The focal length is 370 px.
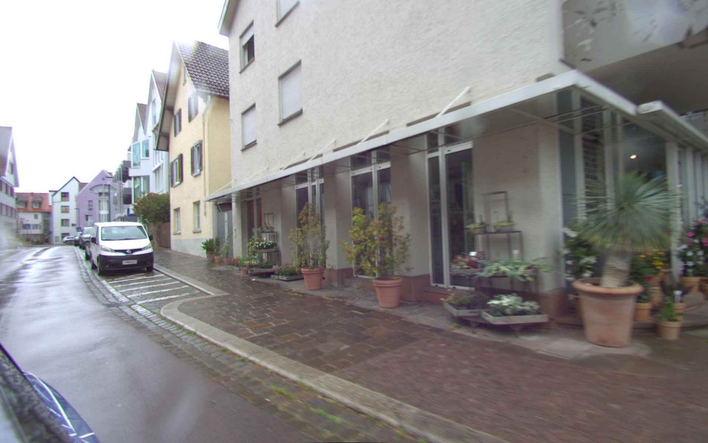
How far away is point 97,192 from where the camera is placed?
75.0 m

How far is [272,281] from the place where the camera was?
9.94m

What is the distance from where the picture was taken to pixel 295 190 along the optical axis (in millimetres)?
10750

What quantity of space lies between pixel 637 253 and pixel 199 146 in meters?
17.9

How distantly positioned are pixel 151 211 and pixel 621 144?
1122 inches

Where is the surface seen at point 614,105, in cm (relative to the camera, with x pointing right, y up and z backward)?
(307, 128, -424)

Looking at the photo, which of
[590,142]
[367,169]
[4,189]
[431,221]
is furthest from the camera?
[4,189]

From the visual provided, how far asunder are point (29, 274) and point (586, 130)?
18.2 m

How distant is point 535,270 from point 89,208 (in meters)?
88.8

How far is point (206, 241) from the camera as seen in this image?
1707 cm

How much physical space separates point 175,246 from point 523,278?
21.6 m

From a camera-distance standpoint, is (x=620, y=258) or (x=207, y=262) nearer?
(x=620, y=258)

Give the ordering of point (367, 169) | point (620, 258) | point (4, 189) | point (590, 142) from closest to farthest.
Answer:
point (620, 258) < point (590, 142) < point (367, 169) < point (4, 189)

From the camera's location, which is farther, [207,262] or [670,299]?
[207,262]

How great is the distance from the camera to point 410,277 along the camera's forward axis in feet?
21.3

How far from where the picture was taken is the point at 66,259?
20.6 meters

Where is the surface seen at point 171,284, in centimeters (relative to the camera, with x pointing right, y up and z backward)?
(-514, -182, -1068)

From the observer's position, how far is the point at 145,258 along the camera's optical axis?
12.9m

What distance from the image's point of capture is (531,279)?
14.3 feet

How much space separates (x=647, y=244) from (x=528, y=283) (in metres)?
1.38

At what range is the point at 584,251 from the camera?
4.65 meters

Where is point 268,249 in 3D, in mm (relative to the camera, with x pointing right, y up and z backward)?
(-2216, -790, -10218)

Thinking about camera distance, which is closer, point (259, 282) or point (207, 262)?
point (259, 282)
